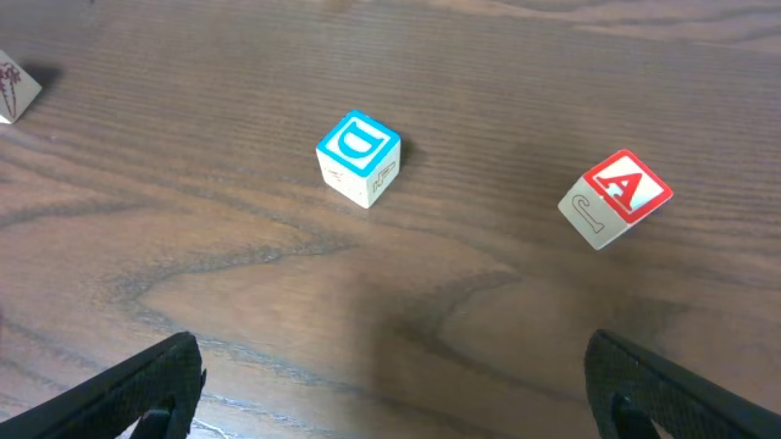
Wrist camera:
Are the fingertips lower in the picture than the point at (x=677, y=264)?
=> yes
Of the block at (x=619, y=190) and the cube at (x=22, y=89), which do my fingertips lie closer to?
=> block
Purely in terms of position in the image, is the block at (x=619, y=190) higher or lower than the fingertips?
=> higher
